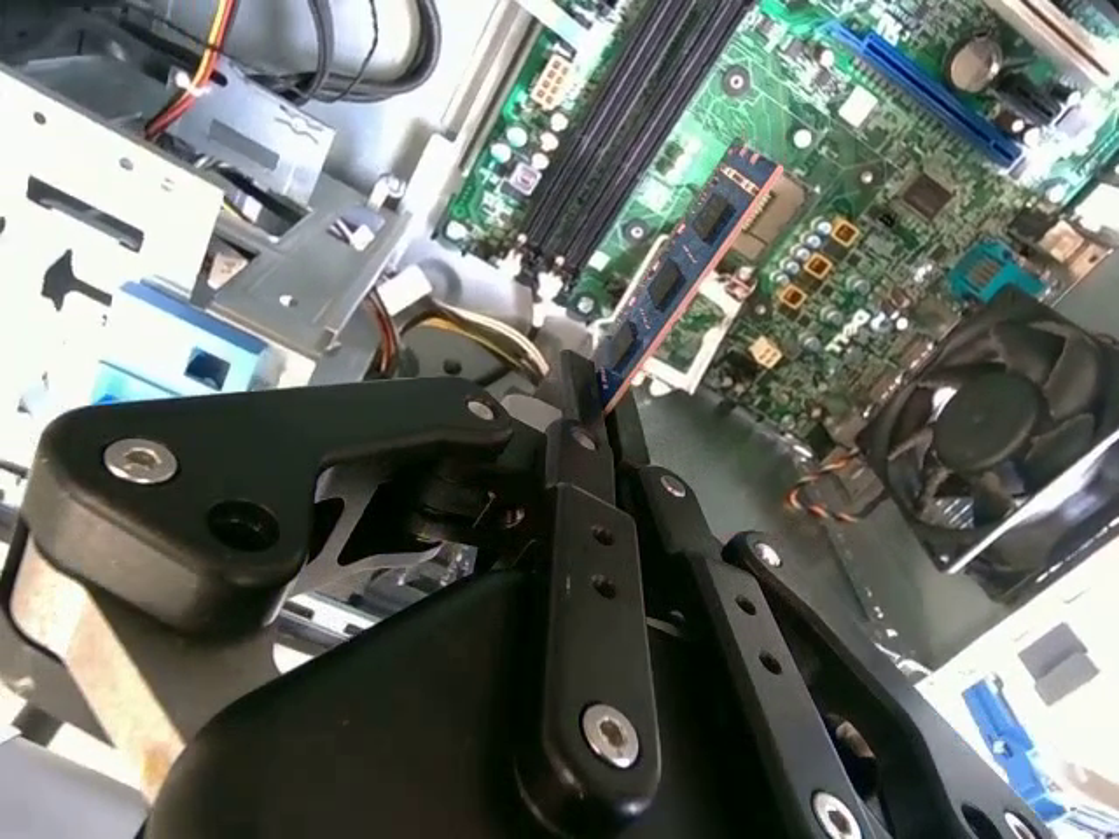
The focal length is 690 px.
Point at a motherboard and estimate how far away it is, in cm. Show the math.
Position in the image: (941, 135)
Edges: (443, 226), (1083, 226)
Span in pixels = 1083 - 443 = 640 px
Real span ~ 29.0 cm
Depth = focal length * real span / span in pixels = 690 * 29.0 / 640 = 31.3 cm
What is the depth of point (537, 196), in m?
0.31
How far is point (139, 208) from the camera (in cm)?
17.7
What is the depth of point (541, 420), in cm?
12.6
